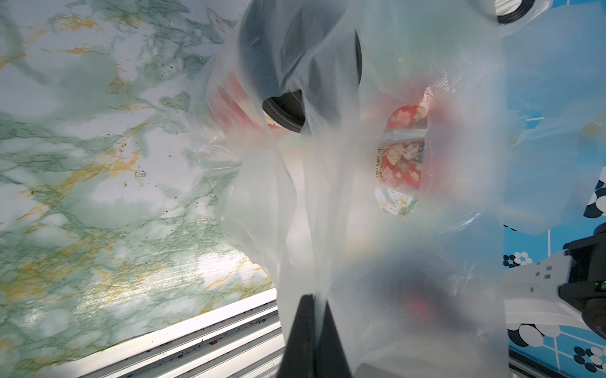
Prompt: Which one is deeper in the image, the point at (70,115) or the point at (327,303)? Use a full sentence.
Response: Of the point at (327,303) and the point at (70,115), the more remote from the camera is the point at (70,115).

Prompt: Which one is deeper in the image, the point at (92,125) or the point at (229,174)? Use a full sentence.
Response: Of the point at (229,174) and the point at (92,125), the more remote from the camera is the point at (229,174).

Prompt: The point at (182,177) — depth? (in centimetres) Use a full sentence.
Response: From where the picture was taken, the point at (182,177) is about 27.0 centimetres away.

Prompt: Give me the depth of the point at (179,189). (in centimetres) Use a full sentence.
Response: Relative to the camera, the point at (179,189) sits at a depth of 27.0 centimetres.

